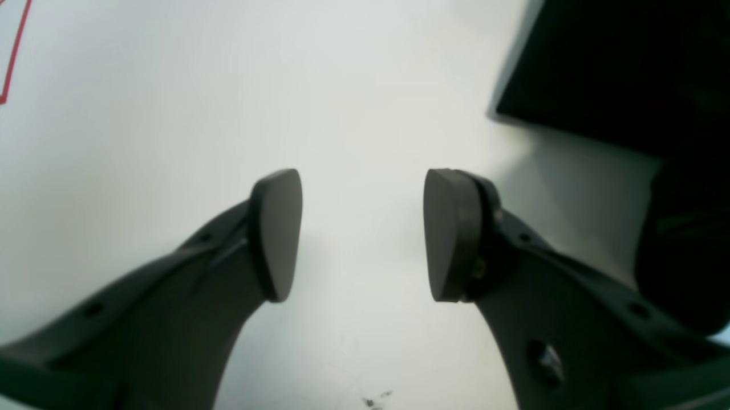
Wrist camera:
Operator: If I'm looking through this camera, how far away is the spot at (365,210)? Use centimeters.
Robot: About 20.6 centimetres.
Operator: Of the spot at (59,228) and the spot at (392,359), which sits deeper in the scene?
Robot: the spot at (59,228)
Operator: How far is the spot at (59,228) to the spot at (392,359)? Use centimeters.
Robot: Around 27.0 centimetres.
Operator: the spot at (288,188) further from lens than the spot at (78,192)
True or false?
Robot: False
